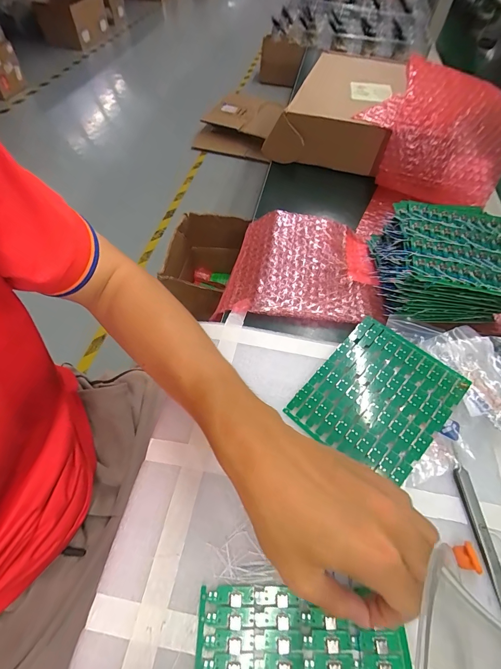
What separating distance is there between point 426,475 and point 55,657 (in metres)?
0.41

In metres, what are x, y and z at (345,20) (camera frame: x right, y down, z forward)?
(0.331, -1.090, 1.127)

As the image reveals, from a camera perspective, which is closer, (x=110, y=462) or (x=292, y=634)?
(x=292, y=634)

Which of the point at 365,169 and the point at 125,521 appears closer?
the point at 125,521

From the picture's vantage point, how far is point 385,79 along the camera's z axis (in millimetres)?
660

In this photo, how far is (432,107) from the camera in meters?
0.45

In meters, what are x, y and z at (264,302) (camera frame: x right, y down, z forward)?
(0.017, -0.038, 0.382)

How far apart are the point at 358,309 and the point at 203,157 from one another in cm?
225.7

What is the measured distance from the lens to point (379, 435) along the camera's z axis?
291 mm

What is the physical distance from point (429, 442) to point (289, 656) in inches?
7.44

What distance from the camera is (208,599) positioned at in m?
0.23

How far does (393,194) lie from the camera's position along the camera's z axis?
52.9 cm

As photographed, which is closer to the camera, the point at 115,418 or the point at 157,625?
the point at 157,625

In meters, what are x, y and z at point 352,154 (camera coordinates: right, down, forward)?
(0.169, -0.299, 0.539)

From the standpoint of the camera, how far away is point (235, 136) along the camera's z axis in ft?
7.32

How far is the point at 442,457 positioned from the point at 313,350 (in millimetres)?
150

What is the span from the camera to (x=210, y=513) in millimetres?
259

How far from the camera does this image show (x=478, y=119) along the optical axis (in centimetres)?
45.1

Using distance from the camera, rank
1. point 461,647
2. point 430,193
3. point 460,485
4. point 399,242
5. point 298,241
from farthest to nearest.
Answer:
point 430,193, point 298,241, point 399,242, point 460,485, point 461,647

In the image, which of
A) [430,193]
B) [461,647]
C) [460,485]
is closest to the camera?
[461,647]

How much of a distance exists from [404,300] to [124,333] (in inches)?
12.02

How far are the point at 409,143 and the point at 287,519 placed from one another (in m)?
0.52

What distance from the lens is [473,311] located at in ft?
1.25
